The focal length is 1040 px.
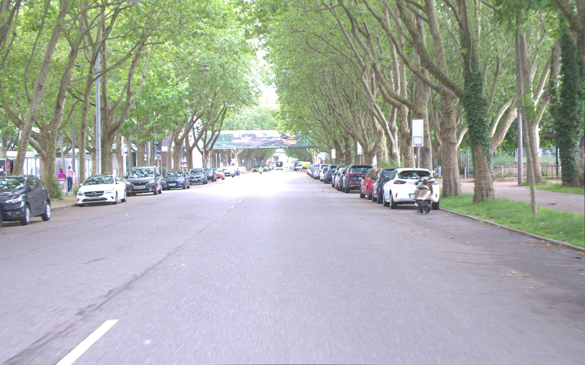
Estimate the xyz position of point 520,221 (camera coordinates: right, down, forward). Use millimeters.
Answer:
(6047, 1122, 27398)

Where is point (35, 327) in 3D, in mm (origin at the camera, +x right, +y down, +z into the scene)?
(-2376, 1380, 9727)

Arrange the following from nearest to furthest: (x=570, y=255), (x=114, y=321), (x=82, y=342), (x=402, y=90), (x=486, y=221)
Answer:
(x=82, y=342) → (x=114, y=321) → (x=570, y=255) → (x=486, y=221) → (x=402, y=90)

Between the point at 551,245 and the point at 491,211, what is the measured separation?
12.1 m

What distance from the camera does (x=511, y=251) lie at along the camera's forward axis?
19184mm

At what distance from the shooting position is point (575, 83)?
5079 centimetres

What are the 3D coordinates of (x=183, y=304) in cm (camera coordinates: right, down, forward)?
(-117, 136, 1133)

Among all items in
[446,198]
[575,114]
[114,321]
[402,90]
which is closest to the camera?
[114,321]

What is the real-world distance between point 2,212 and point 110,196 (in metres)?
19.9

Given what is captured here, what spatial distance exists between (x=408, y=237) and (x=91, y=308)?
41.5 ft

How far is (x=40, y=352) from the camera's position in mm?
8486

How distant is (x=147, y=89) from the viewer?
79.3m

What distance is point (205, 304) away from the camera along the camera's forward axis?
1133cm

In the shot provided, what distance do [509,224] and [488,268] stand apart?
1128 centimetres

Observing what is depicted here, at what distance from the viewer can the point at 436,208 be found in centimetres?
3265

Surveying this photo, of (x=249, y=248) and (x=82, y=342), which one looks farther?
(x=249, y=248)

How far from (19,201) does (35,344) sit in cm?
2179

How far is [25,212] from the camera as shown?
29.8 metres

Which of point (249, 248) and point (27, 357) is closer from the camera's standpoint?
point (27, 357)

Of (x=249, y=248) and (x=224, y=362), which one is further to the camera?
(x=249, y=248)

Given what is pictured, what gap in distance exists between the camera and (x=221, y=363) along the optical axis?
8033 mm

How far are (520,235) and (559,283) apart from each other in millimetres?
10102

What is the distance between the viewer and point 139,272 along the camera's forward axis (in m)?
14.9
